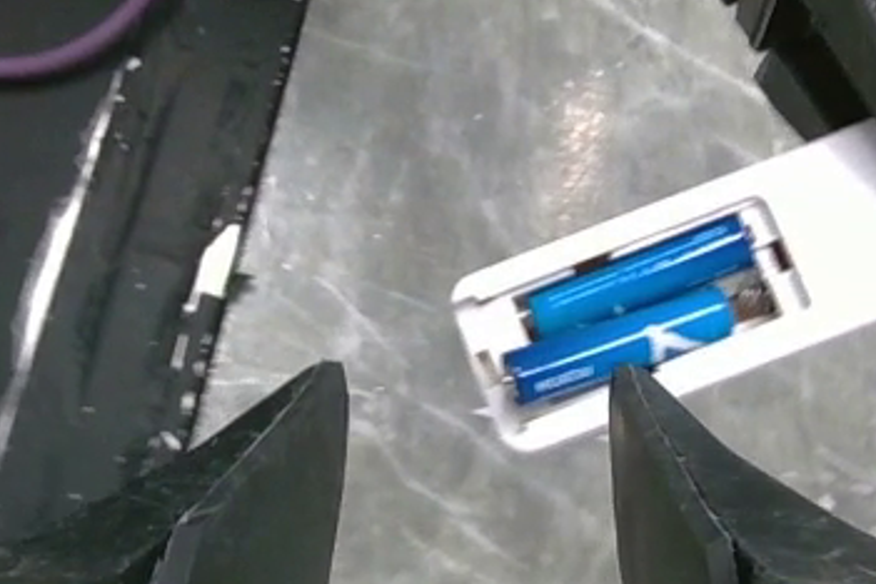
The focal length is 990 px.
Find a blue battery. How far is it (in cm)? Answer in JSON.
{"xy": [575, 363], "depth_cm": 17.9}
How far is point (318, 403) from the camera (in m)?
0.132
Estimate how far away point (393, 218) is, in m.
0.406
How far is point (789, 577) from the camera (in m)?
0.072
